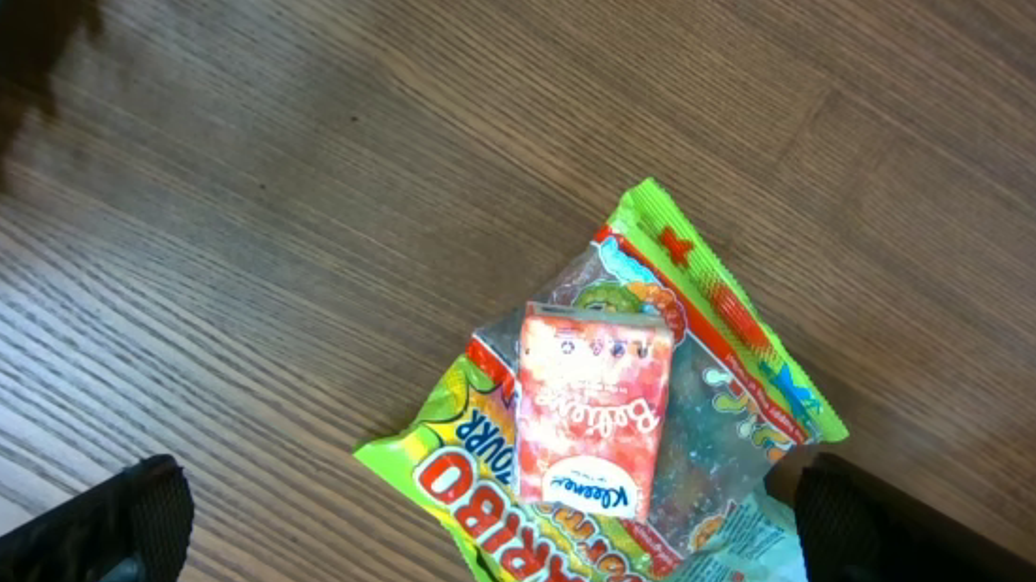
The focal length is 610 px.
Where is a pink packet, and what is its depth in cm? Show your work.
Location: (594, 353)
Opposite edges: (577, 507), (600, 311)
Size in the image = √((600 - 577)² + (507 - 311)²) = 197 px
Physical size ≈ 7.2 cm
Depth = focal length · physical size / size in the image = 610 · 7.2 / 197 = 22.3 cm
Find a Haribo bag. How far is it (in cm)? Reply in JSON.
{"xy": [556, 556], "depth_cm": 24.9}
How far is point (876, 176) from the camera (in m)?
0.26
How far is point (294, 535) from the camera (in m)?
0.27
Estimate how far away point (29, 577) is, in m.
0.06
